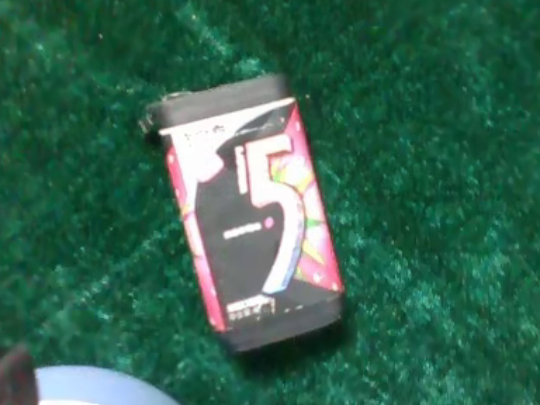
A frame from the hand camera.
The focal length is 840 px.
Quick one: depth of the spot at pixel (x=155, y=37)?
29.0 centimetres

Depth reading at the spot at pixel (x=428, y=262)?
30.9 centimetres

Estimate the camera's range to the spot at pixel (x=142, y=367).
29.9 centimetres

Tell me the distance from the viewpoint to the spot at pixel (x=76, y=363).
29.6 centimetres

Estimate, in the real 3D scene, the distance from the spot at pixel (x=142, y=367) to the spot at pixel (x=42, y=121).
9.0 centimetres

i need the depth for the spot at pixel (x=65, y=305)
29.4 centimetres

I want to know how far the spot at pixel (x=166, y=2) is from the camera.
28.9 centimetres

